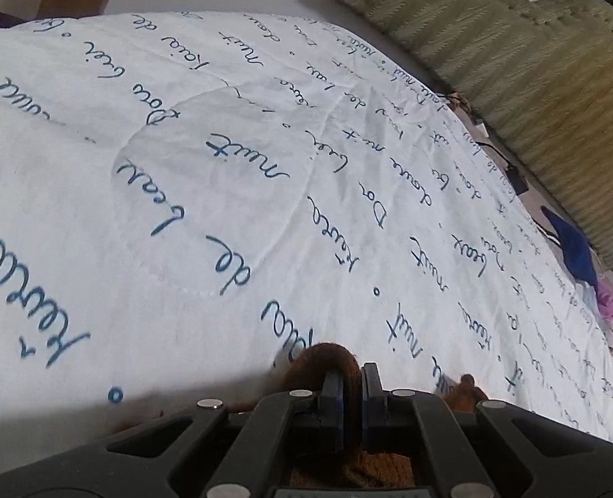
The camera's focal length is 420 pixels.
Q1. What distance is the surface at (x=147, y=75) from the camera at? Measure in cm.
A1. 21.0cm

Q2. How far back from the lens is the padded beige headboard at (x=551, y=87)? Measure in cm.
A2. 97.4cm

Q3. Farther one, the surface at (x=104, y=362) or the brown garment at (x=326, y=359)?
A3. The brown garment at (x=326, y=359)

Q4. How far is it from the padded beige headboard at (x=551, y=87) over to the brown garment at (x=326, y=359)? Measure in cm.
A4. 118.7cm

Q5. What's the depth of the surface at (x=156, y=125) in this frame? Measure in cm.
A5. 18.7cm

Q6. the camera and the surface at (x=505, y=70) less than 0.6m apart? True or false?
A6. False

